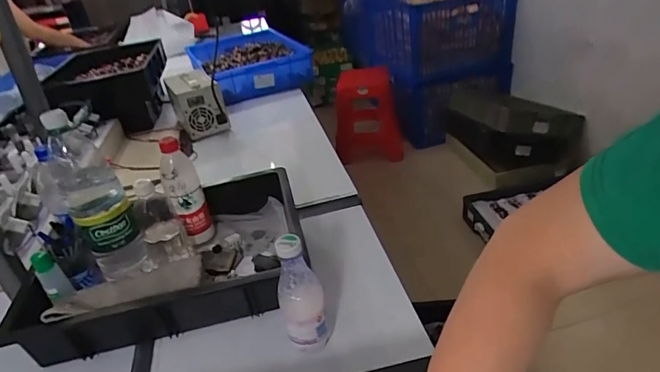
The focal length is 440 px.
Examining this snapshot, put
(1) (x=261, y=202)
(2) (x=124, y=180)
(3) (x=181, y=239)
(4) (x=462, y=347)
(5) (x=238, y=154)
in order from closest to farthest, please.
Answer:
(4) (x=462, y=347), (3) (x=181, y=239), (1) (x=261, y=202), (2) (x=124, y=180), (5) (x=238, y=154)

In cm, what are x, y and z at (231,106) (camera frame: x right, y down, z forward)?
(-39.3, -31.8, 174.5)

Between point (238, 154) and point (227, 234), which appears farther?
point (238, 154)

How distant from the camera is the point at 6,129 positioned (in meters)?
1.263

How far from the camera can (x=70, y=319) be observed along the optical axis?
0.613m

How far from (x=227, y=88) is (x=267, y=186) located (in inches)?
33.57

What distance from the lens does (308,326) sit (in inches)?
23.28

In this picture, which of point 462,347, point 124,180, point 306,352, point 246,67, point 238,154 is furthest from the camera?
point 246,67

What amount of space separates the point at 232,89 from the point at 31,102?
875 mm

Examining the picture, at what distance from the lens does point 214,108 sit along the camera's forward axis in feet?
4.494

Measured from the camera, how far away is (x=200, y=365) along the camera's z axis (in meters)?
0.622

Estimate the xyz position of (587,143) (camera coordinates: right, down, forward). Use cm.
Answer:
(148.9, -24.7, 252.9)

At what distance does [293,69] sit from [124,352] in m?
1.611

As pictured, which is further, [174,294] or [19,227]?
[19,227]

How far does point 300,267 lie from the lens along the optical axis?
0.572 m

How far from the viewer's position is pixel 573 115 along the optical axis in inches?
93.37

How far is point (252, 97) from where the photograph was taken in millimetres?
1810

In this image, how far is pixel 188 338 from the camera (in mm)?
665

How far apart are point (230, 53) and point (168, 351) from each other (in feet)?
6.496

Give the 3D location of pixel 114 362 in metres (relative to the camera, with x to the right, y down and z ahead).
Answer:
(-0.323, 0.264, 0.654)

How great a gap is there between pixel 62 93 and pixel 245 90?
25.79 inches

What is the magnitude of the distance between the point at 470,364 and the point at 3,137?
4.730 feet

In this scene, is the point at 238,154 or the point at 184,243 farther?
the point at 238,154
